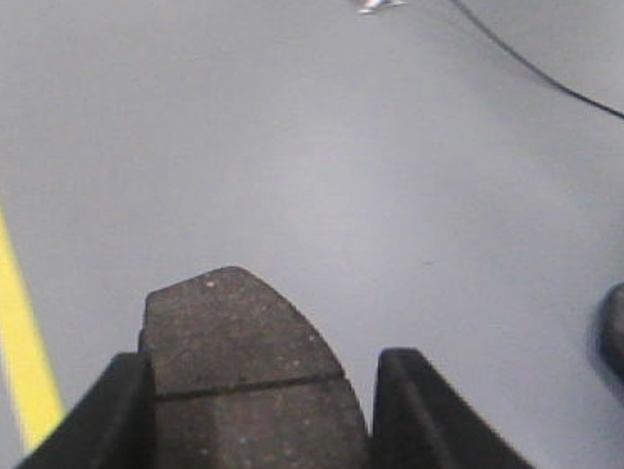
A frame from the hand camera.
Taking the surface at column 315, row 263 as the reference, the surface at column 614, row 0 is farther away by 0.7 m.
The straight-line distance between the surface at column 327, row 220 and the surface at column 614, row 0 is 1.1 m.
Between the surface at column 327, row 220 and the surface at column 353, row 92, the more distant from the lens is the surface at column 353, row 92.
